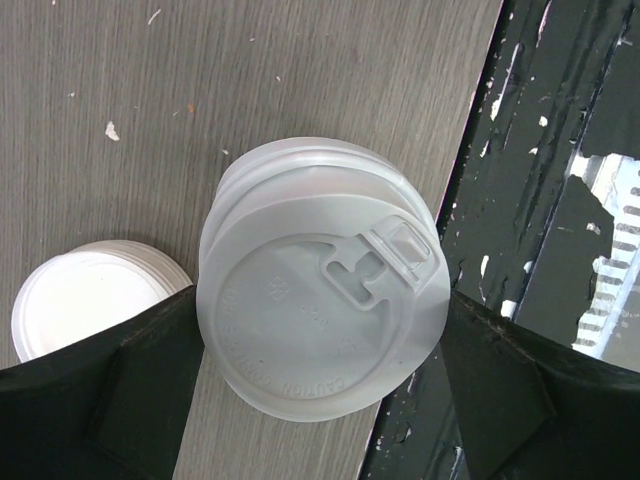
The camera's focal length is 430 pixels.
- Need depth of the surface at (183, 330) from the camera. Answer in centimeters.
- Close to 12.3 cm.
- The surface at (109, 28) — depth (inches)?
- Maybe 8.9 in.
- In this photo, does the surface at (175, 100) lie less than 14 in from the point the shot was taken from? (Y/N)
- Y
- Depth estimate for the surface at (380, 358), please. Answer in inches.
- 5.2 in, roughly.
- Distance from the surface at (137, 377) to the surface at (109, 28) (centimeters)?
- Best guess: 20.5 cm.
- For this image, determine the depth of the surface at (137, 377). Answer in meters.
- Roughly 0.094 m from the viewpoint.
